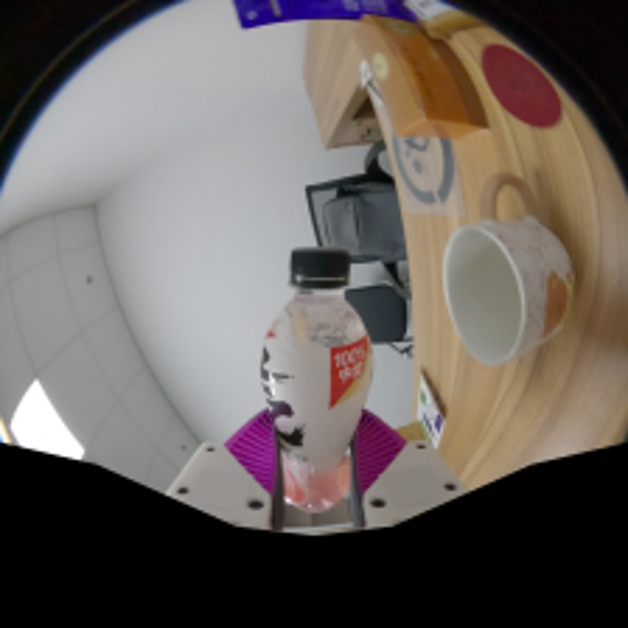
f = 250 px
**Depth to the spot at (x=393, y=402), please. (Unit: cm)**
211 cm

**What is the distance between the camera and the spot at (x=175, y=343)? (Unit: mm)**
1777 mm

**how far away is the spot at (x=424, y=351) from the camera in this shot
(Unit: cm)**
49 cm

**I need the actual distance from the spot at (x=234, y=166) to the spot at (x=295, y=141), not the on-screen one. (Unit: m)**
0.42 m

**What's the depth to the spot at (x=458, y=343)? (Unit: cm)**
33 cm

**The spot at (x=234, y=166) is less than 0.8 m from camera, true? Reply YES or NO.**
NO

